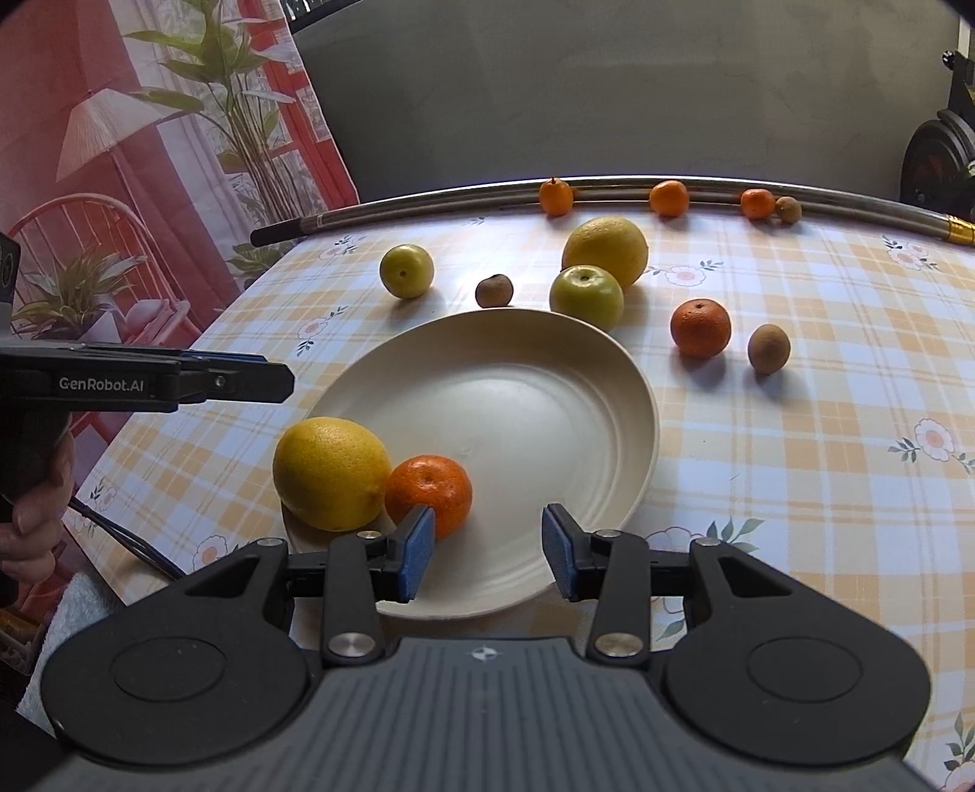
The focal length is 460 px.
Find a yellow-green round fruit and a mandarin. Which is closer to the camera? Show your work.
Yellow-green round fruit: pixel (407, 272), depth ≈ 34.5 cm
Mandarin: pixel (430, 491), depth ≈ 18.1 cm
Depths: 18.1 < 34.5
Closer: mandarin
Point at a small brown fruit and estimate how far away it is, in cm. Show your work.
Pixel: (494, 291)
Edge pixels: (474, 292), (514, 290)
Apparent size = √((514 - 474)² + (292 - 290)²) = 40 px
Physical size ≈ 2.8 cm
Distance from the camera = focal length × physical size / apparent size = 460 × 2.8 / 40 = 32.2 cm
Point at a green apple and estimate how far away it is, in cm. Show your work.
Pixel: (587, 297)
Edge pixels: (554, 280), (623, 308)
Apparent size = √((623 - 554)² + (308 - 280)²) = 74 px
Physical size ≈ 4.5 cm
Distance from the camera = focal length × physical size / apparent size = 460 × 4.5 / 74 = 28.0 cm
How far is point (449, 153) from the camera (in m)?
1.39
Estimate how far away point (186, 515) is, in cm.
25.9
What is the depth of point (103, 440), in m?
0.61
